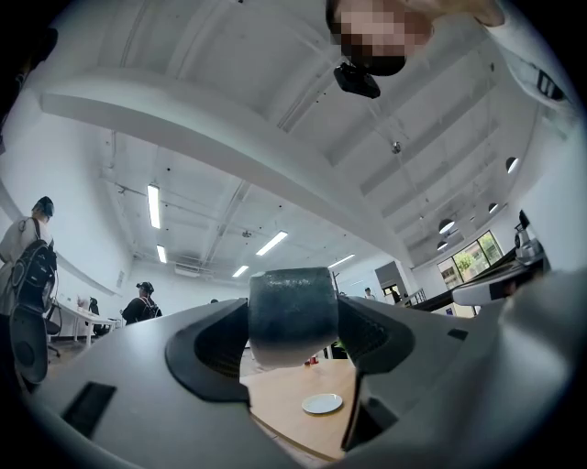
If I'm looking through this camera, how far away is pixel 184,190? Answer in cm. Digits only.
233.3
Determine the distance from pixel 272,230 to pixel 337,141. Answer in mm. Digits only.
2854
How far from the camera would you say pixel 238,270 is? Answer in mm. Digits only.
4555
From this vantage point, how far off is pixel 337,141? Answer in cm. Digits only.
221.9
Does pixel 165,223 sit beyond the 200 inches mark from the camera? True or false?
false
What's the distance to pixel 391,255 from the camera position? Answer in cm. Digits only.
328.5
